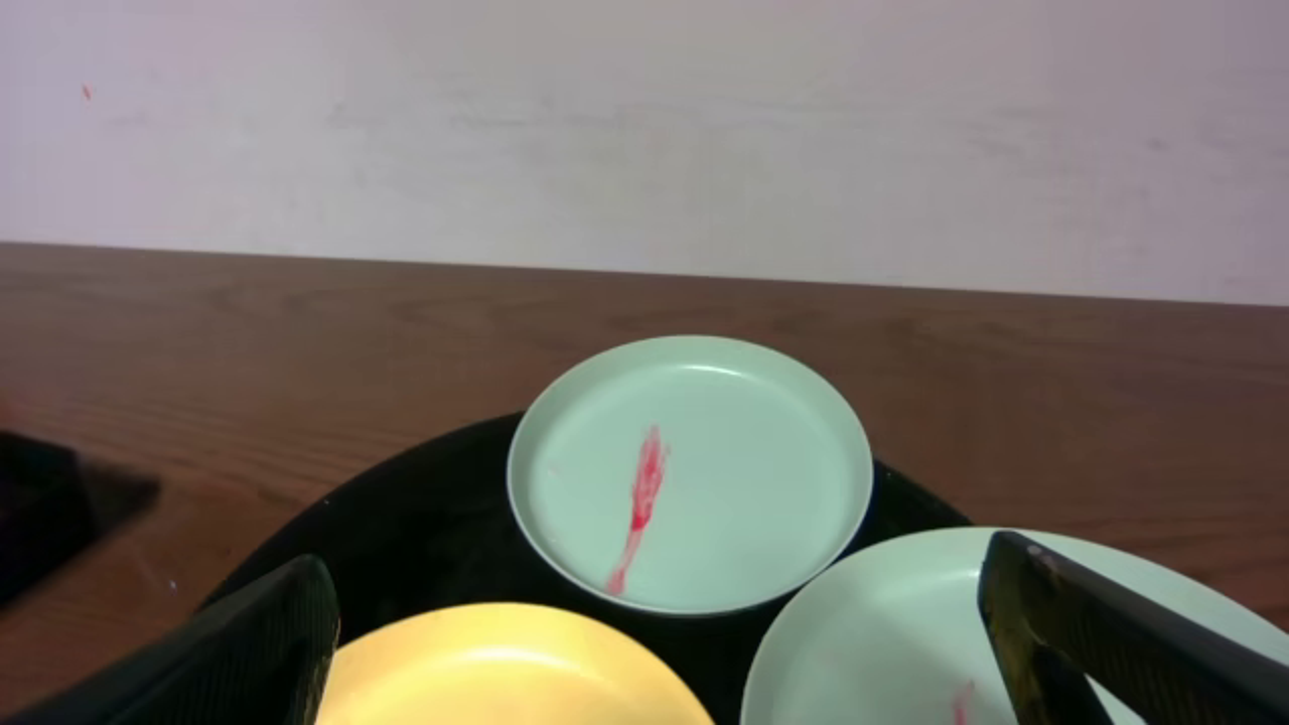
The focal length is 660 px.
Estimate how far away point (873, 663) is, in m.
0.265
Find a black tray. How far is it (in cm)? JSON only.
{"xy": [417, 542], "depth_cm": 33.0}
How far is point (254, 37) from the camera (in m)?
0.592
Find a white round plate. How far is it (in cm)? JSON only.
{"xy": [705, 413], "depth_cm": 38.1}
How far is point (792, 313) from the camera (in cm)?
56.0
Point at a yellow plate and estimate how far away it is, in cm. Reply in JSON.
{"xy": [480, 663], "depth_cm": 26.7}
